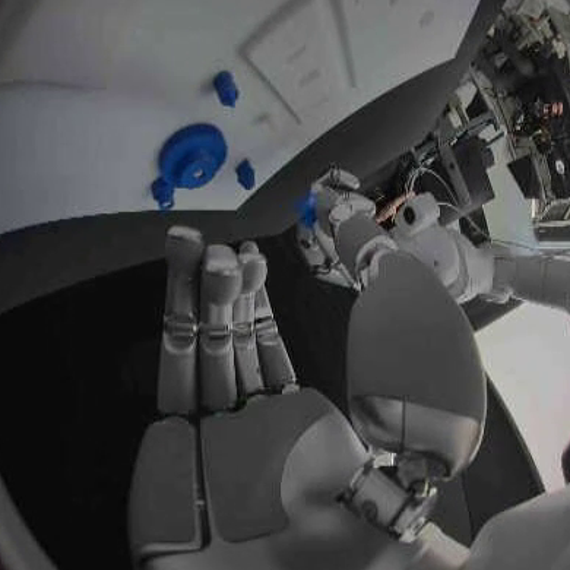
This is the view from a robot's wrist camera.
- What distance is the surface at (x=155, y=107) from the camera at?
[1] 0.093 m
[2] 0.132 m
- 1
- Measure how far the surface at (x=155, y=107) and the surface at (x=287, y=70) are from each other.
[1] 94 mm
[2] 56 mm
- 1
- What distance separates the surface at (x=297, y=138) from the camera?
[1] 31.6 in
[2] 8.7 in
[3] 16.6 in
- 2
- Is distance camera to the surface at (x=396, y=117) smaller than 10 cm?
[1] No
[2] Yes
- 1
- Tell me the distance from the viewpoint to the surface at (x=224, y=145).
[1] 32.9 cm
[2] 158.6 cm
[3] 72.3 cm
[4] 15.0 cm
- 4
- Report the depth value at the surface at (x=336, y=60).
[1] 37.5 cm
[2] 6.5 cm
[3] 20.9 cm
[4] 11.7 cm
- 4
